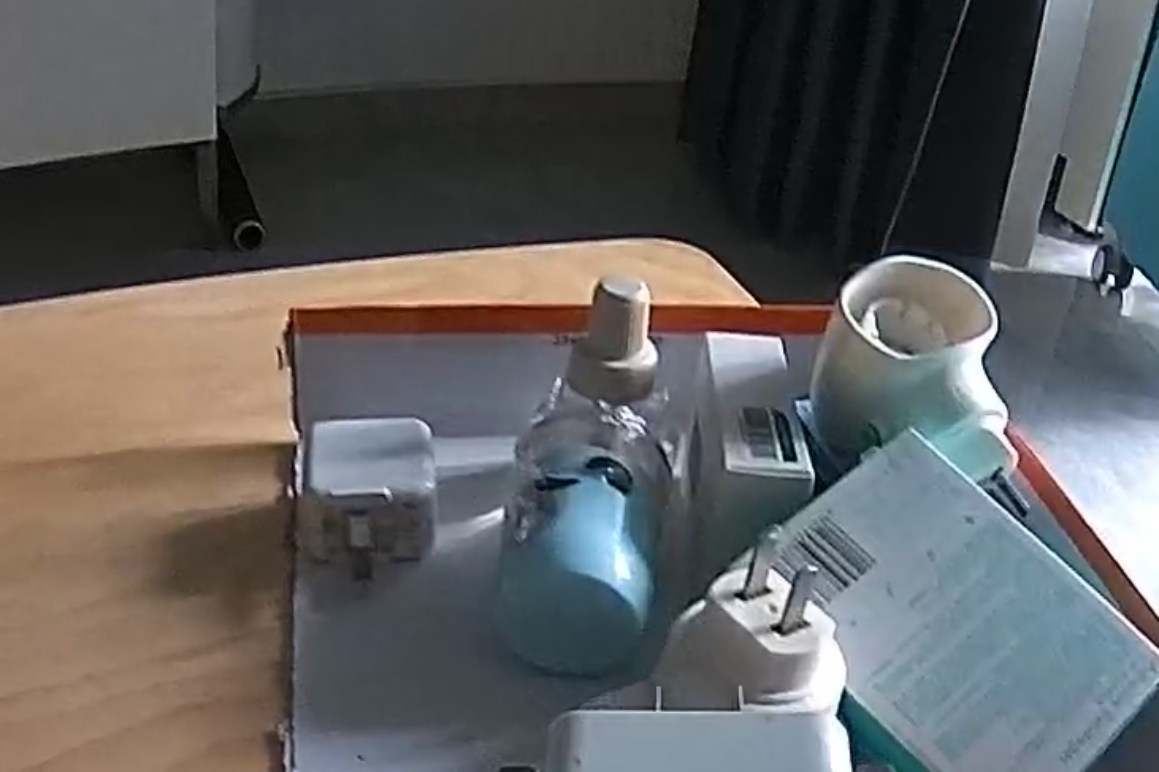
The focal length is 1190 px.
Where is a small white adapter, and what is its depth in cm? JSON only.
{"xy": [368, 490], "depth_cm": 33.2}
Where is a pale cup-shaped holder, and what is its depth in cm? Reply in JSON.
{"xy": [904, 363], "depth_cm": 32.9}
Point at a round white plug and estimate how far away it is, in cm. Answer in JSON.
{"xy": [761, 641], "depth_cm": 25.1}
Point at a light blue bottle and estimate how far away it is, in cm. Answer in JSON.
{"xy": [579, 577], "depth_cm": 30.2}
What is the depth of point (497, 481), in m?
0.39
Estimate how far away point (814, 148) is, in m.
1.43
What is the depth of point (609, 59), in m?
1.74
